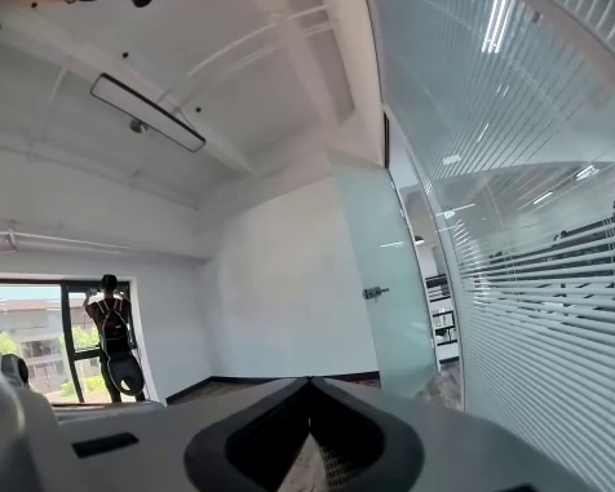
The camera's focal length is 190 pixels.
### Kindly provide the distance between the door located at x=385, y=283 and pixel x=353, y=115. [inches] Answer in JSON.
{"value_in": 95.9}

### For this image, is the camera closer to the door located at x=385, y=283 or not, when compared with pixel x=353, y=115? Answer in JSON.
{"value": true}

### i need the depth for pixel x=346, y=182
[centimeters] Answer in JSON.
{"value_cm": 162.4}

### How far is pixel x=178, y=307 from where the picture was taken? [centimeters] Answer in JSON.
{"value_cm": 255.8}

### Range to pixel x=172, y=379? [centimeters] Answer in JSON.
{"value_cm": 201.3}

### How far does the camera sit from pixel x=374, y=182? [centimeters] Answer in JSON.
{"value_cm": 187.5}

